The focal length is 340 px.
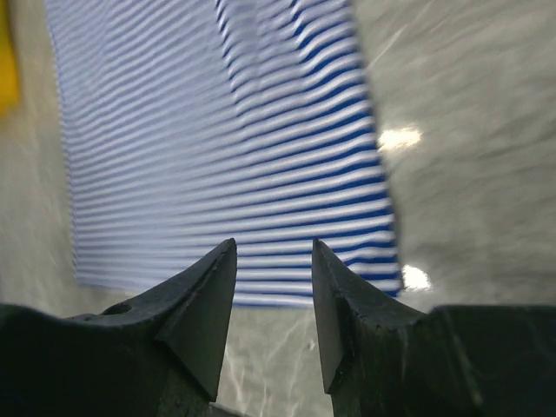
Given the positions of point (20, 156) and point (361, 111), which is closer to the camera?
point (361, 111)

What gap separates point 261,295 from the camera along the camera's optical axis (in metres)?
0.259

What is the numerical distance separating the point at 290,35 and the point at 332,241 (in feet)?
0.455

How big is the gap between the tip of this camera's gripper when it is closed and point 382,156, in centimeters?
9.2

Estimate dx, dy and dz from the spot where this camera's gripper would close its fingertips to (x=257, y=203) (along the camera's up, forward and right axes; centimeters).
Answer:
(2.1, 10.4, -1.5)

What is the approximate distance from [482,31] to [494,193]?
3.10 inches

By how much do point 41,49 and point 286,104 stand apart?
15.83 inches

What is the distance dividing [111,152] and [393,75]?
0.300 meters

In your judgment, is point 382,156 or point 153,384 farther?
point 382,156

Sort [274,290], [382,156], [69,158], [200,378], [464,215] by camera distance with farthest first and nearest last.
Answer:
[69,158] → [274,290] → [382,156] → [464,215] → [200,378]

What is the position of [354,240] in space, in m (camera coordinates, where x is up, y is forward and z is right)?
(-0.021, 0.212, 0.043)

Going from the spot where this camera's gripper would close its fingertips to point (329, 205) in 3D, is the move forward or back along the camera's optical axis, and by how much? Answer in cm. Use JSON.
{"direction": "forward", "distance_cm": 7.0}

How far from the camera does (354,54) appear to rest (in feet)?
0.662

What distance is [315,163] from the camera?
22.3 centimetres

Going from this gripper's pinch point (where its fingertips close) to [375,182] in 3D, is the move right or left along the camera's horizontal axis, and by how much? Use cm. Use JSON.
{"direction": "right", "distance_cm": 5.9}

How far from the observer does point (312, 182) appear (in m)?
0.225

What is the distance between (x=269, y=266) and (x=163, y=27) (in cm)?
22.7

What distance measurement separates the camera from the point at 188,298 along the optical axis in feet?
0.277

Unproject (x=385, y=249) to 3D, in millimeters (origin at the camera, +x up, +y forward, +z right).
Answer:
(-25, 201, 59)

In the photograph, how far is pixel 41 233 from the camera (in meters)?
0.489

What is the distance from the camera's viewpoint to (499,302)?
17.0cm

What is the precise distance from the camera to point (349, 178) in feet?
0.690

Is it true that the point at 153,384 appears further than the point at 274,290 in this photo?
No

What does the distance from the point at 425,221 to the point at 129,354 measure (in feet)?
0.557

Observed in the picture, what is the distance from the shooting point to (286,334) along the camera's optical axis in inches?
9.78

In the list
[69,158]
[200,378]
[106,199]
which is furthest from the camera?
[69,158]

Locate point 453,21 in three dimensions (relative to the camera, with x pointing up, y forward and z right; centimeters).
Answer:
(9.4, 17.1, 8.5)
